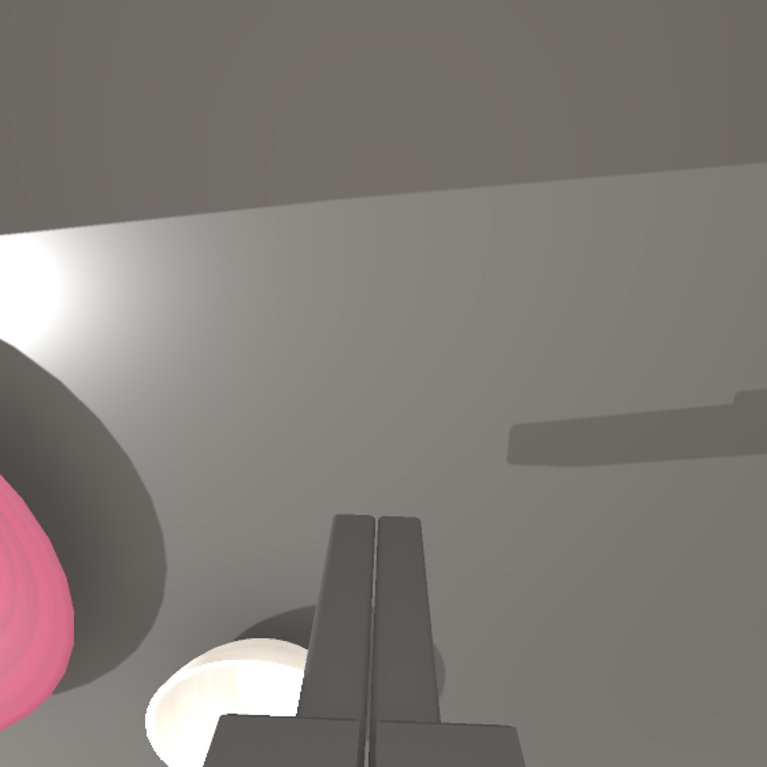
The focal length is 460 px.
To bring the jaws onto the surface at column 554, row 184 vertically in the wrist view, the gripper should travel 0.090m up.
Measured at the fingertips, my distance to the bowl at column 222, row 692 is 0.143m.
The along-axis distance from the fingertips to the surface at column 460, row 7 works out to 0.037m.
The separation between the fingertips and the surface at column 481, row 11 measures 0.137m.
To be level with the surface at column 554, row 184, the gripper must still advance 0.039m.
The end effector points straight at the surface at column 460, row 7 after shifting 0.021m to the right and 0.130m up.
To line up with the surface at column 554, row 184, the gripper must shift right.
